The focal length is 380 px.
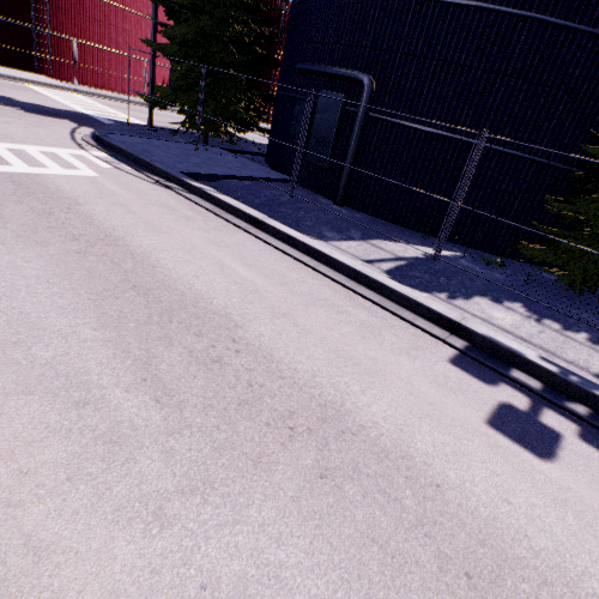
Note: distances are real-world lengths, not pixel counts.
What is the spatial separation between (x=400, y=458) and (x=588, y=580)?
1668 mm

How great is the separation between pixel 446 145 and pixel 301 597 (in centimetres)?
1165

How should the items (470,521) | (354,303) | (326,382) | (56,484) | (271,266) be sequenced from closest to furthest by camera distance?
(56,484) → (470,521) → (326,382) → (354,303) → (271,266)

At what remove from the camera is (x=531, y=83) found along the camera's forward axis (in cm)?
991

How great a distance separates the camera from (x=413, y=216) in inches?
477

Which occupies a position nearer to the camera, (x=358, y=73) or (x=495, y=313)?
(x=495, y=313)

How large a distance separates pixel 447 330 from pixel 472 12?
9.07m

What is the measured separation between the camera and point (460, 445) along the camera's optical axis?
395 cm

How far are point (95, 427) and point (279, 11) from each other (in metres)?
48.0

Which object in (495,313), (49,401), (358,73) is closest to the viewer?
(49,401)

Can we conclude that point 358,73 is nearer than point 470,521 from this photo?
No

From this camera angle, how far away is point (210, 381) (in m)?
4.07

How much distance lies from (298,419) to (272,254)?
14.9 ft

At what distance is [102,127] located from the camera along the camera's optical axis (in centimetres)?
1680

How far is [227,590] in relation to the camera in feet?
7.86

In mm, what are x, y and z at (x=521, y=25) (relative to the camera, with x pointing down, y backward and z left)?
(-7042, -9534, -5742)

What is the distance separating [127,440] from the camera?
3.24 meters

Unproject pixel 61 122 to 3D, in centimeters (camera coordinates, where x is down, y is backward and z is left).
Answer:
(-682, -1556, 909)

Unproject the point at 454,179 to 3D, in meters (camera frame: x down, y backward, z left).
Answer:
(-3.64, -11.31, -4.72)

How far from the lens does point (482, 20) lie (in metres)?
9.82

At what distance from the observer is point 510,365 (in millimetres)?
5596

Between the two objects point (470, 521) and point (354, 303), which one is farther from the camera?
point (354, 303)

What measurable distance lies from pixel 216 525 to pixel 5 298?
3.70 m
